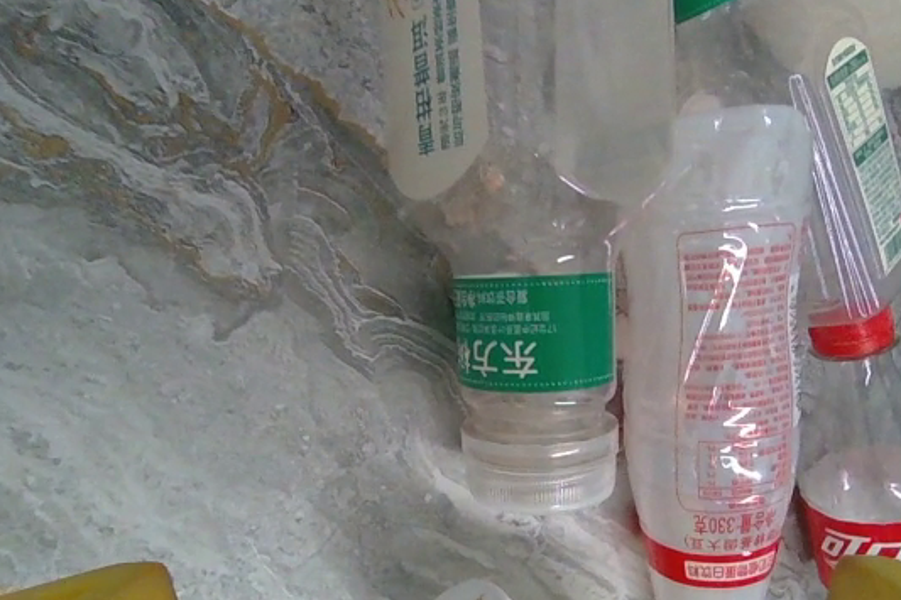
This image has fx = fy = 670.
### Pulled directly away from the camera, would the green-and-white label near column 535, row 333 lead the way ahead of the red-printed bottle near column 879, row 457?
no

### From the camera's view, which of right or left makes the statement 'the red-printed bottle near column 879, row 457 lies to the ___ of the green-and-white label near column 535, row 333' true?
right

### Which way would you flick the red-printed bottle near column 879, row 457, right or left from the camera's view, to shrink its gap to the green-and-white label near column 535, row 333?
left

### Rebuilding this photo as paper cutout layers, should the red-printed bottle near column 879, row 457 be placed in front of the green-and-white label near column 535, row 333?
no

